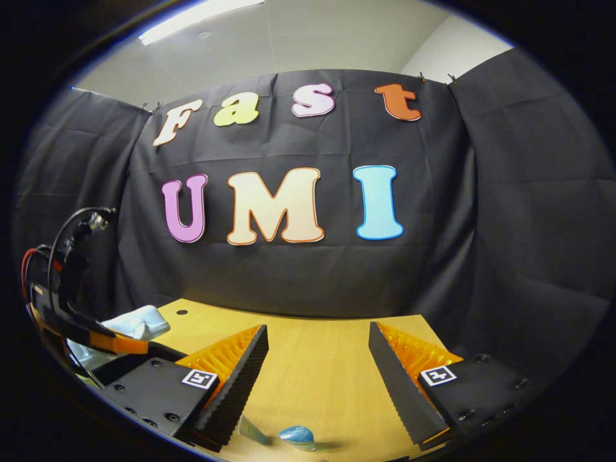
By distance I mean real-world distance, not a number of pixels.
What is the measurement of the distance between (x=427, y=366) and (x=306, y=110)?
99.8cm

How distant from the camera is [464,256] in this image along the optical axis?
0.699 m

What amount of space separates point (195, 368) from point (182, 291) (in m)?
0.943

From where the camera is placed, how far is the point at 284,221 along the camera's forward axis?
77.0 cm

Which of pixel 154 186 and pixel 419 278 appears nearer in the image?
pixel 419 278

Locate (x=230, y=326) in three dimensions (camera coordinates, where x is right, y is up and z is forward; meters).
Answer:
(-0.295, -0.401, 0.657)

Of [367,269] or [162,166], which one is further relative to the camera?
[162,166]

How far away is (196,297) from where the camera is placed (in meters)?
0.806

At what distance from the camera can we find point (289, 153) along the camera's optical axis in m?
0.777

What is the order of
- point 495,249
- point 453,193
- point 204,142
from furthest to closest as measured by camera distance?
1. point 204,142
2. point 453,193
3. point 495,249

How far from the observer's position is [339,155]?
764mm

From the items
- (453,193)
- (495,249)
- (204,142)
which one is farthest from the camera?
(204,142)

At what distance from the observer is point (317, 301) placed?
2.467 ft

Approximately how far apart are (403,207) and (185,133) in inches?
44.26

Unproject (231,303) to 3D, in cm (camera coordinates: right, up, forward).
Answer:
(-33.2, -35.0, 78.9)

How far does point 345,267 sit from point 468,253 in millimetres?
563

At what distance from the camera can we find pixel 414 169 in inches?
28.34

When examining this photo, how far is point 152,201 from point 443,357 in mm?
1175

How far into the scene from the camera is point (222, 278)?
78.4 centimetres

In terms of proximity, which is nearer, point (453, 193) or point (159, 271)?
point (453, 193)

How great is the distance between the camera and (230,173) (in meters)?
0.783

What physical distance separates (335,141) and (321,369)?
35.70 inches

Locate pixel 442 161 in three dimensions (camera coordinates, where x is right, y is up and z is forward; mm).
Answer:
(563, 342, 691)
